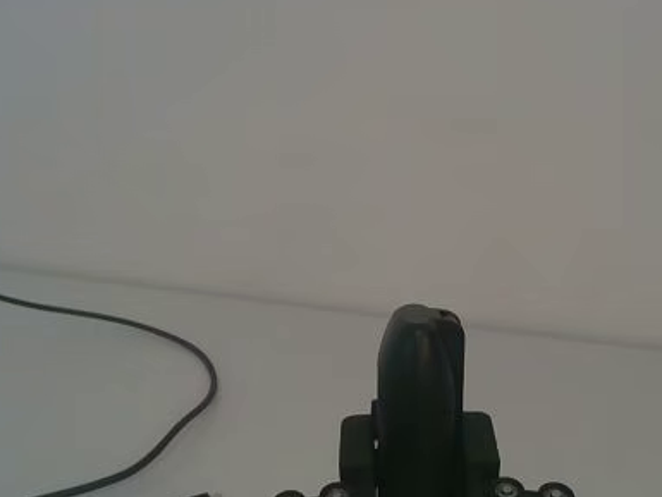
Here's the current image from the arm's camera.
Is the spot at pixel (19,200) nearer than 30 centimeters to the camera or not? nope
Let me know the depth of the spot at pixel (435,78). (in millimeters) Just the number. 565
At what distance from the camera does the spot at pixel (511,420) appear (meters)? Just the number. 0.525
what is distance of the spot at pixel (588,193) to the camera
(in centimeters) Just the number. 58.5
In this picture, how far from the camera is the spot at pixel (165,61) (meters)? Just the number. 0.586
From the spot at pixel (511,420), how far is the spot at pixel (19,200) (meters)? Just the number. 0.499
